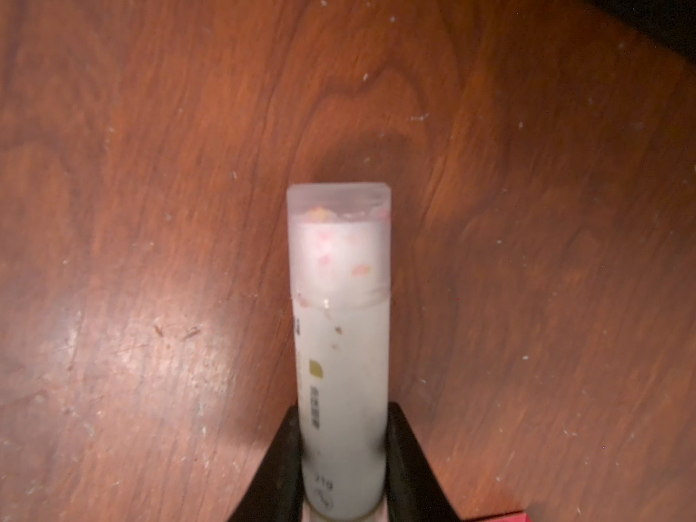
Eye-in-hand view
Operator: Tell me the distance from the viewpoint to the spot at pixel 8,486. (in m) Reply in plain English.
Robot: Looks like 0.092 metres.
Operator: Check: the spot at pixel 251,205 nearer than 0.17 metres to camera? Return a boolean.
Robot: True
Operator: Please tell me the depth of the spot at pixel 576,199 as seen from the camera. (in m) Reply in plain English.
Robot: The camera is 0.097 metres from the spot at pixel 576,199.
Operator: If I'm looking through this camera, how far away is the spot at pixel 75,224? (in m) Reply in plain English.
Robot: Maybe 0.079 metres.
